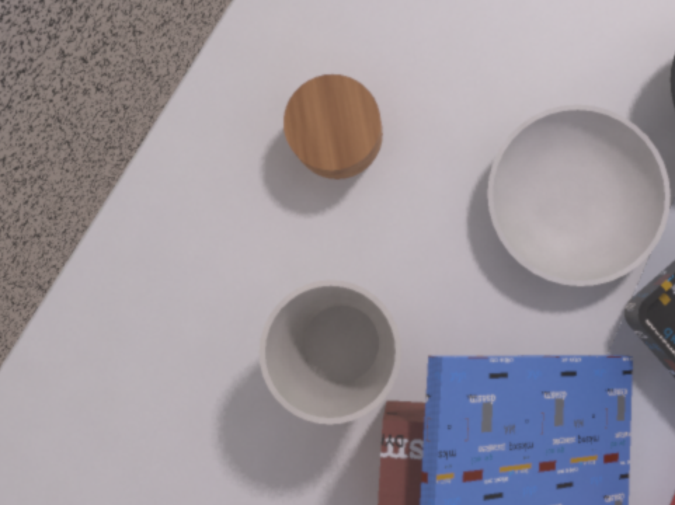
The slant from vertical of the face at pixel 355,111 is 90 deg.
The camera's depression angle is 85 deg.
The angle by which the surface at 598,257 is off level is 44 deg.
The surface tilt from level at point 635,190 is 41 deg.
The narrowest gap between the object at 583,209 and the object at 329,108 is 6.6 centimetres.
